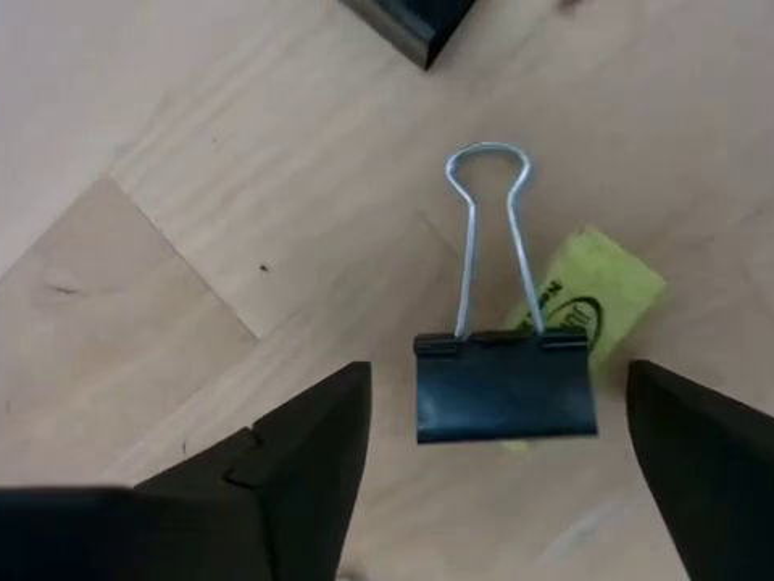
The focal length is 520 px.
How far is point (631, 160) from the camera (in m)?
0.096
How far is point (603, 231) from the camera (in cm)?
10.0
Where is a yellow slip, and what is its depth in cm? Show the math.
Position in the image: (597, 294)
Endpoints: (550, 265), (630, 328)
Apparent size = √((630 - 550)² + (328 - 265)²) = 102 px
True size ≈ 1.9 cm
Depth = focal length × true size / apparent size = 520 × 1.9 / 102 = 9.7 cm
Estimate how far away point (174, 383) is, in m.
0.118
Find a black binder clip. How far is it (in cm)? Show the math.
Position in the image: (507, 384)
Endpoints: (494, 142), (507, 440)
Apparent size = √((507 - 494)² + (440 - 142)²) = 298 px
True size ≈ 5.5 cm
Depth = focal length × true size / apparent size = 520 × 5.5 / 298 = 9.6 cm
